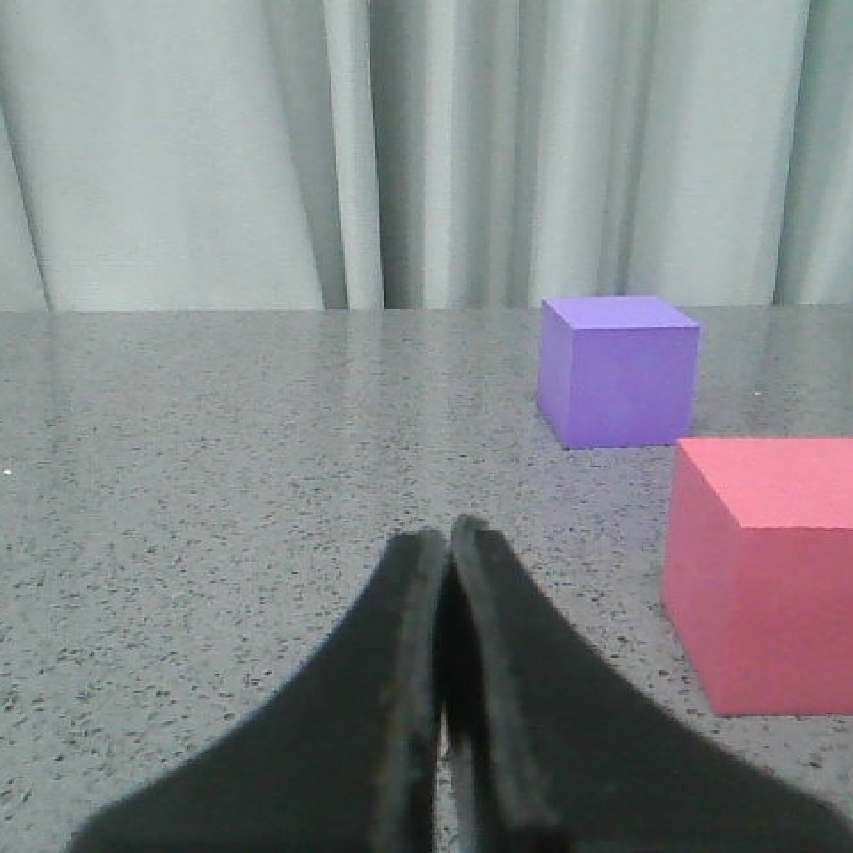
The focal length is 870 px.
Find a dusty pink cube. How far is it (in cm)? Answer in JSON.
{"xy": [811, 564], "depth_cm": 22.7}
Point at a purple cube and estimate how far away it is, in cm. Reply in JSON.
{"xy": [617, 354], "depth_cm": 39.9}
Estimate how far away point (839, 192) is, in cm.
66.5
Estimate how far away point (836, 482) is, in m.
0.247
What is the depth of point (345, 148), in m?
0.613
